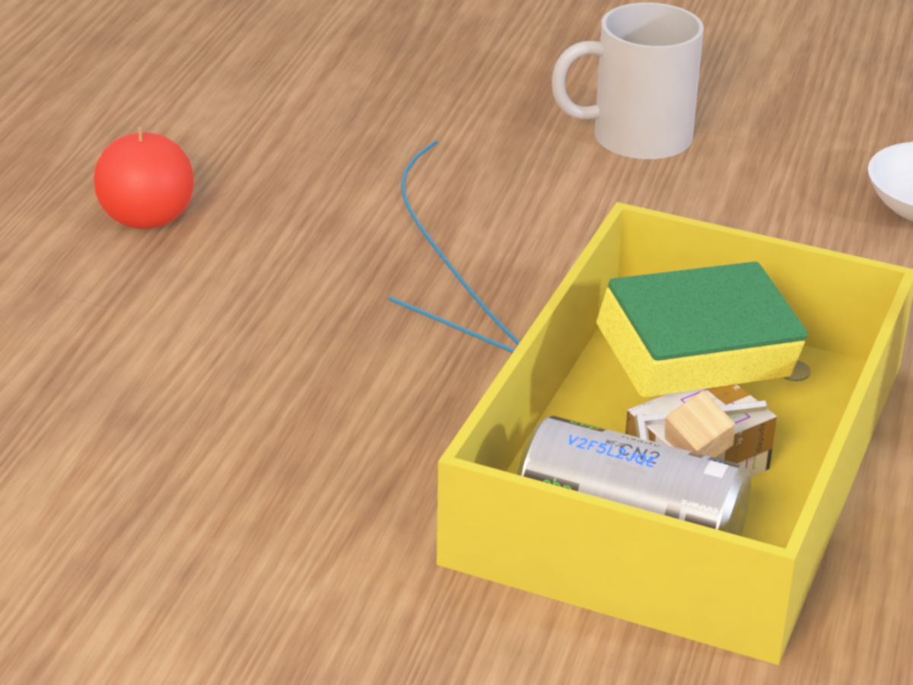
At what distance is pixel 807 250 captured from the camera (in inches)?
50.22

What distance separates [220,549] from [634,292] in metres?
0.290

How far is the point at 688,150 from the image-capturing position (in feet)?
5.020

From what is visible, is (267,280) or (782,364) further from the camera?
(267,280)

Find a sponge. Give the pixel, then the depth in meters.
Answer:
(701, 328), 1.187 meters

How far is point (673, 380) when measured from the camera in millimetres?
1184

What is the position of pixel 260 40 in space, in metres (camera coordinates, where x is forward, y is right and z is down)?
(1.668, -0.164, -0.252)

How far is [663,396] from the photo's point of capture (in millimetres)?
1196

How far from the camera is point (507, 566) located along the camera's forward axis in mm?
1115

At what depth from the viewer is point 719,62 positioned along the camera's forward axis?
1.651m

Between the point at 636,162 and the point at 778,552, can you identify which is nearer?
the point at 778,552

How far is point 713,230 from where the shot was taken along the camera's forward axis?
129.5 centimetres

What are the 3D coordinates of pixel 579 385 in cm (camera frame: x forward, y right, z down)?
(127.4, 7.8, 2.7)

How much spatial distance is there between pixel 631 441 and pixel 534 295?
261 millimetres

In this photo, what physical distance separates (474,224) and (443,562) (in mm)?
369

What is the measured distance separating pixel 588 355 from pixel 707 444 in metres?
0.186

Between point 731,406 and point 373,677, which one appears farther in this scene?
point 731,406

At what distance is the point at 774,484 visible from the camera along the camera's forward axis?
1196mm
